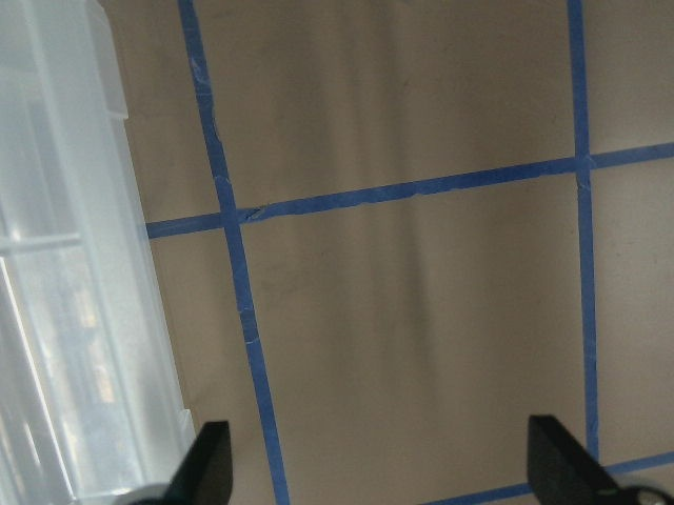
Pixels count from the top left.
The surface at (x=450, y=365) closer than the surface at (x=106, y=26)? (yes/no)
No.
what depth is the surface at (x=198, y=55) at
About 0.292 m.
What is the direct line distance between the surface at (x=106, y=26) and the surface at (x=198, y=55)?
Roughly 0.053 m in a straight line.
